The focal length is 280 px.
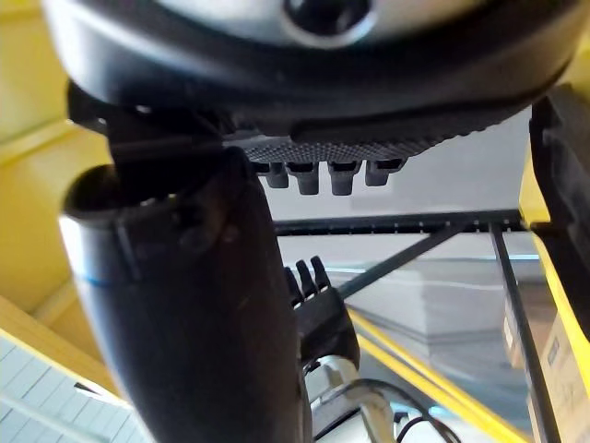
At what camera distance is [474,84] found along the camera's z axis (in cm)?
6.1

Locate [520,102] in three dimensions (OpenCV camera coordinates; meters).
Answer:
(0.051, -0.029, 0.066)

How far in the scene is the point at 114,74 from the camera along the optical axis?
0.175 ft

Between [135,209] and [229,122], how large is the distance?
0.029 meters

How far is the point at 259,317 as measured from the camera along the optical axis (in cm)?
6.2

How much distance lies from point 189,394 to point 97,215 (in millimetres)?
37

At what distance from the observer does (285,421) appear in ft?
0.237

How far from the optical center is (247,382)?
0.060 m

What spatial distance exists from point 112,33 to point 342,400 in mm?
295

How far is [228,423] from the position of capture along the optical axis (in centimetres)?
6.0

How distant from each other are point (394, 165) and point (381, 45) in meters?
0.067

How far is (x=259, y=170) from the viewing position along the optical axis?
11.7cm

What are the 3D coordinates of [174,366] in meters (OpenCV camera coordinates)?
(-0.023, 0.026, 0.051)

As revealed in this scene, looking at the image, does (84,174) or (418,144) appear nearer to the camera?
(84,174)

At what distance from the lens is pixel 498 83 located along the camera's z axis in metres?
0.062

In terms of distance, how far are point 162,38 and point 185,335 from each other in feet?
0.174

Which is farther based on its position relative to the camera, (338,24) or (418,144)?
(418,144)

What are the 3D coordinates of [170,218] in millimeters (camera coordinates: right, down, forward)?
(-22, -1, 47)

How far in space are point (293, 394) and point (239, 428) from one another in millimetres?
17

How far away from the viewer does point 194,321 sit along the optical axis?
0.051m

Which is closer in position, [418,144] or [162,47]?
[162,47]
